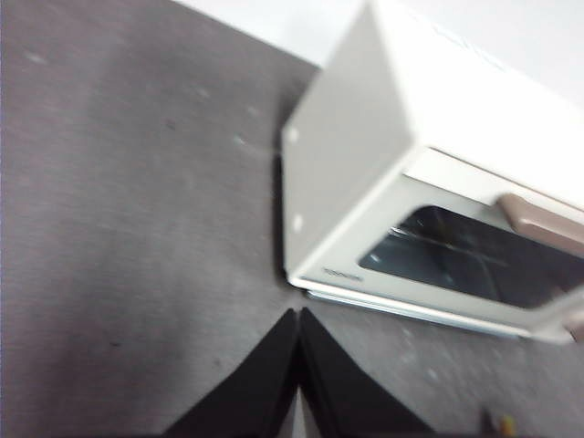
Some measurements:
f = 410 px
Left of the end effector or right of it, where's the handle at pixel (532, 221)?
right
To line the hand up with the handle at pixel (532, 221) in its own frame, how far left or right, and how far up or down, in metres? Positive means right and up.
0.146, -0.022
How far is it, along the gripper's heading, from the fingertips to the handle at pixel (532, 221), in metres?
0.141
